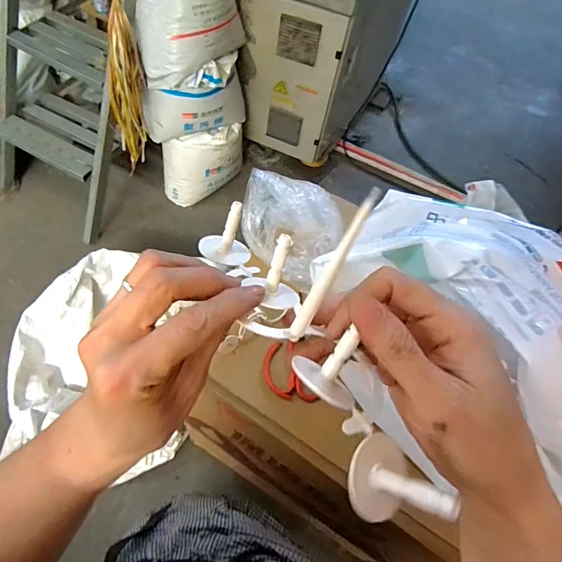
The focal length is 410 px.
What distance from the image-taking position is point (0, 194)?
4.892 feet

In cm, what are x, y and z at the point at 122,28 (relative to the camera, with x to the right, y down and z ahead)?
(-45.4, -72.6, 105.6)

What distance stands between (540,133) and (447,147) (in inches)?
17.72

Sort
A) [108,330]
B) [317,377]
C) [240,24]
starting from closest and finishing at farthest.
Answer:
[108,330] → [317,377] → [240,24]

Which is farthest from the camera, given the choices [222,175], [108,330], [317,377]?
[222,175]

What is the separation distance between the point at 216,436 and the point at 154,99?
39.47 inches

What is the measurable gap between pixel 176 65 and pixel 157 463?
3.845 ft

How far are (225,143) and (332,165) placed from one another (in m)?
0.604

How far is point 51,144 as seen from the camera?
1.273 meters

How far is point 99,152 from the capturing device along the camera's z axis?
127.4 cm

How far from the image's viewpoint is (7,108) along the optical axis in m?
1.325

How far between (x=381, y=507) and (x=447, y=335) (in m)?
0.082

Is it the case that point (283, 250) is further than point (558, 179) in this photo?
No

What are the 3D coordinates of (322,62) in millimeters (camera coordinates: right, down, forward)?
(136, -711, 1284)

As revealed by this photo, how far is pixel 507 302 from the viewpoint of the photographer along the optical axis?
513mm

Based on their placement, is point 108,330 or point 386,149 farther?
point 386,149

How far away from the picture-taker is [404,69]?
2372 millimetres

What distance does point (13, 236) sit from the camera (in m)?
1.480

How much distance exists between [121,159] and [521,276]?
147.2 cm

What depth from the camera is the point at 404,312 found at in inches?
8.72

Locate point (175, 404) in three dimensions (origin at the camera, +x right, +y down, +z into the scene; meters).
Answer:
(-0.056, 0.063, 0.218)

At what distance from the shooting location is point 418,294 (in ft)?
0.719

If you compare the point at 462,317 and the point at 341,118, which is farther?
the point at 341,118
